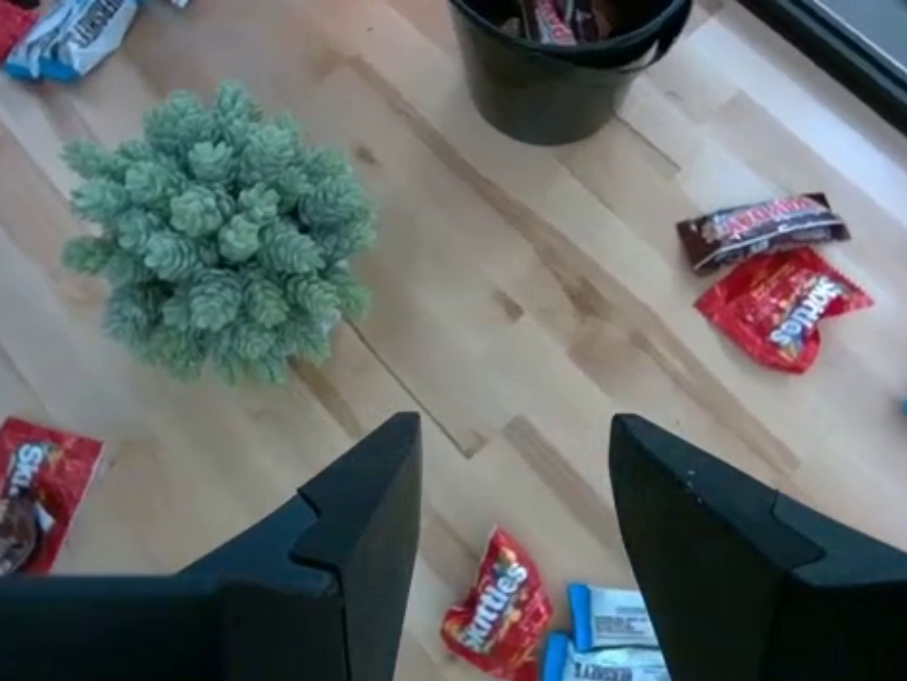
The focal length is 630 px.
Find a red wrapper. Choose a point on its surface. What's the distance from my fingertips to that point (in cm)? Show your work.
Where the fingertips would meet: at (534, 448), depth: about 10.9 cm
Red wrapper: at (781, 289), depth: about 37.8 cm
Ahead = object depth - fingertip depth = 37.8 - 10.9 = 26.9 cm
Right of the fingertips: about 17.6 cm
Down from the fingertips: about -5.0 cm
Distance = sqrt(ahead^2 + right^2 + down^2) = sqrt(26.9^2 + 17.6^2 + (-5.0)^2) = 32.5 cm
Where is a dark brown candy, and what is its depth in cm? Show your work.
Pixel: (735, 233)
Opposite edges: (684, 248), (833, 213)
Span in pixels = sqrt((833 - 684)^2 + (248 - 213)^2) = 153 px
Actual span: about 9.0 cm
Distance from the camera = focal length * actual span / span in pixels = 630 * 9.0 / 153 = 37.1 cm
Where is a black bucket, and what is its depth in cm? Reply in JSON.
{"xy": [546, 89], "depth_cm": 34.5}
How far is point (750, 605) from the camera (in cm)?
6.4
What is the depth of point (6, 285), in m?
0.407
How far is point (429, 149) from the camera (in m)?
0.423
